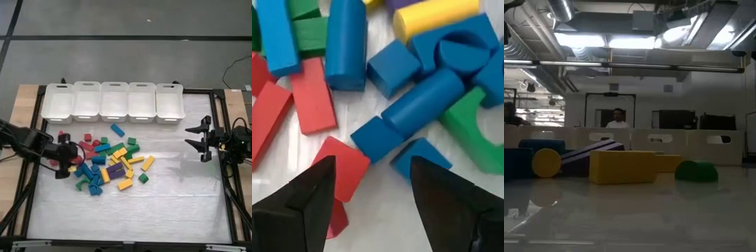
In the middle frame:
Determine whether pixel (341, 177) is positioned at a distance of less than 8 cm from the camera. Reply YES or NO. NO
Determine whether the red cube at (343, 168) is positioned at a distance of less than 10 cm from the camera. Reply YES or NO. NO
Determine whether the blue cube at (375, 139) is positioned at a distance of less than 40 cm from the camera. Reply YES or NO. YES
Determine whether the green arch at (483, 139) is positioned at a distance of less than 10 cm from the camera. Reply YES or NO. NO
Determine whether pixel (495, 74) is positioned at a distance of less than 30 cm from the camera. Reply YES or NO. YES
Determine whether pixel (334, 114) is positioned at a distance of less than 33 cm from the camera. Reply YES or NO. YES
